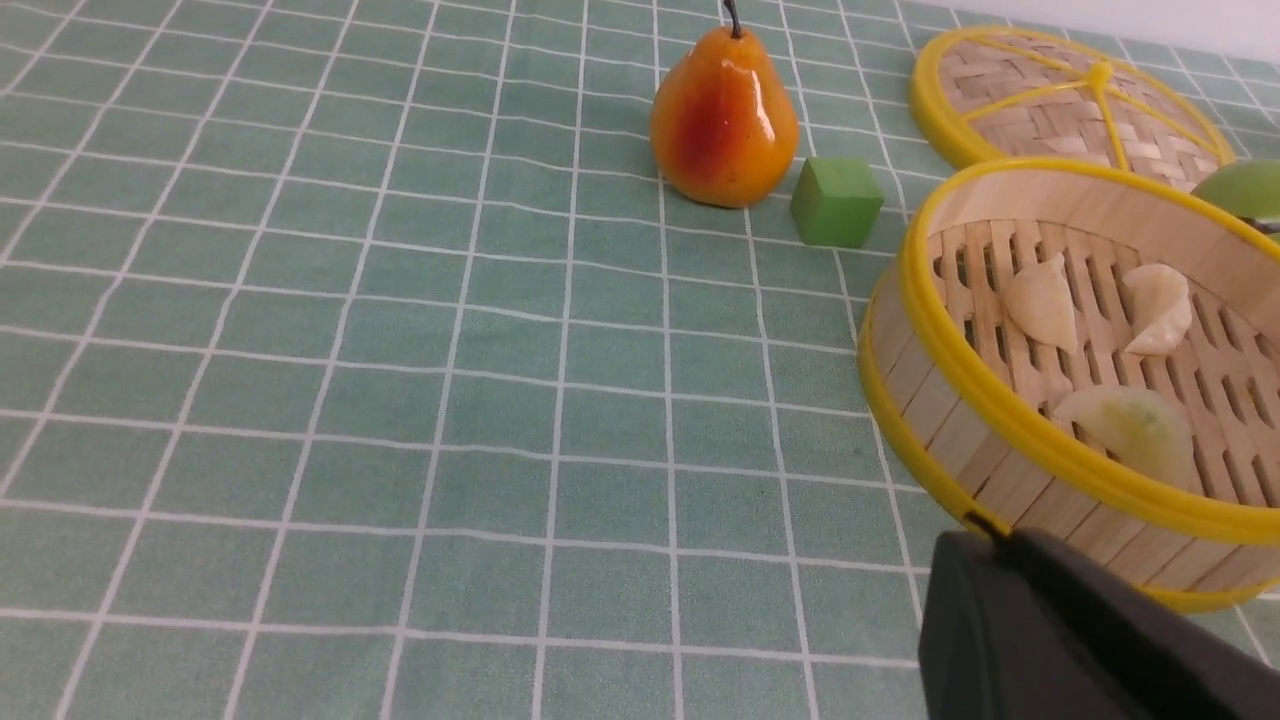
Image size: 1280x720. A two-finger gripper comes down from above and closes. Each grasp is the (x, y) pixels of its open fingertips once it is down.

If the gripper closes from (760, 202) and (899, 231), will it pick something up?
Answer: No

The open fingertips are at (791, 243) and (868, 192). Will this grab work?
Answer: Yes

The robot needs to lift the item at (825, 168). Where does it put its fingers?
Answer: [[778, 222], [888, 228]]

